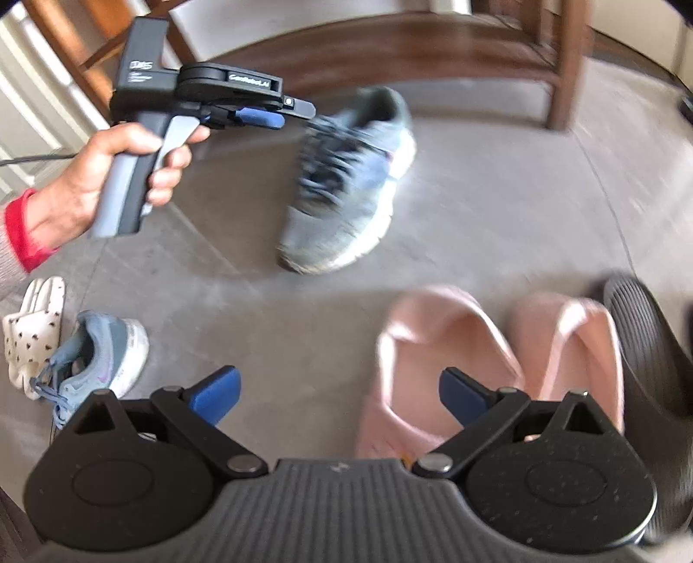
[request] Quick one: depth of pixel (169, 174)?
[reply] It's 7 in away.
[request] From the camera, how far is the floor at (498, 195)?
[reply] Roughly 13 in.
[request] For the log: distance between pixel (374, 431) and the floor at (498, 195)?
[reply] Around 11 in, point to point.
[request] Quick one: depth of pixel (473, 108)?
[reply] The camera is 16 in from pixel (473, 108).
